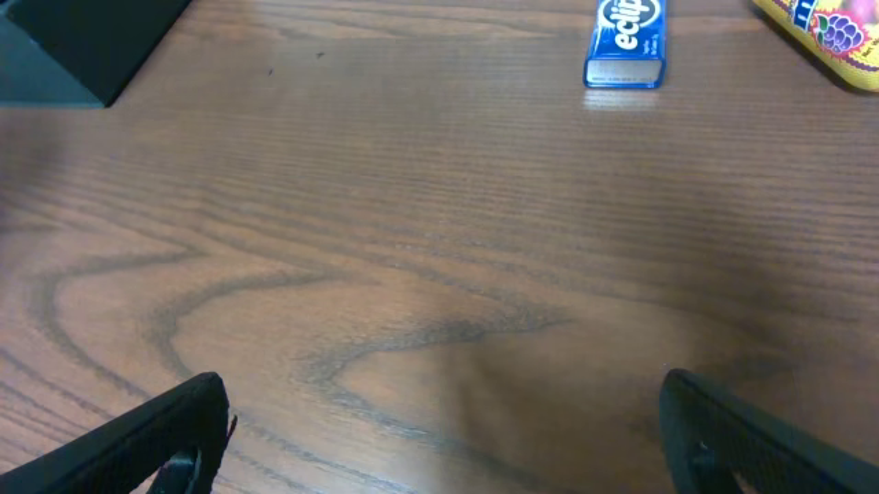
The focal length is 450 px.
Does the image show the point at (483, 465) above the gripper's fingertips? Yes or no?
No.

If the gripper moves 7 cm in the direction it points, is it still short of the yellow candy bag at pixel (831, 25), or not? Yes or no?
Yes.

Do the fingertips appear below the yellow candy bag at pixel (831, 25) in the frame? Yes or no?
Yes.

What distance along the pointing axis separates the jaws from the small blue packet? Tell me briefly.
Approx. 17.4 cm.

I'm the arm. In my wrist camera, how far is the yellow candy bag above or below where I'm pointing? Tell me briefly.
Just 7.9 cm up.

